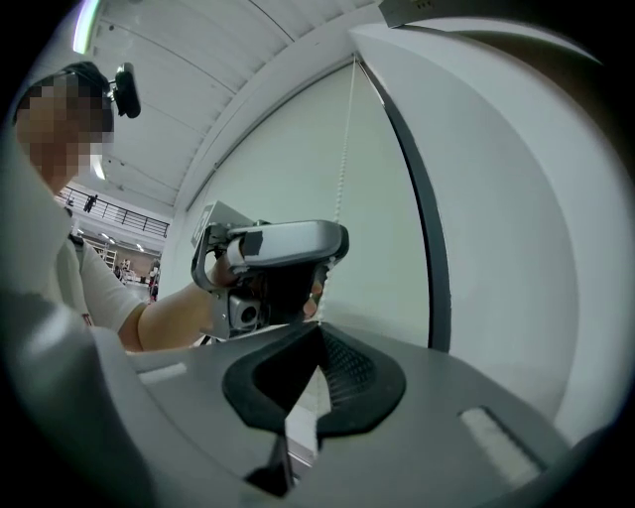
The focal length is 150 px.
Now determine: the spot at pixel x=280, y=322 or the spot at pixel x=192, y=167, which is farther from the camera?
the spot at pixel x=192, y=167
How far does the camera sit from the spot at pixel x=258, y=309 (meters)?
approx. 0.140m
Is the spot at pixel x=256, y=286 further back in the scene than the spot at pixel x=210, y=229? (yes/no)
yes
Depth estimate for the spot at pixel x=193, y=270, please. Measure in meters.
approx. 0.121m
Work out how far the spot at pixel x=279, y=249 is from the camera's viewpoint. Measure in meters.
approx. 0.104m
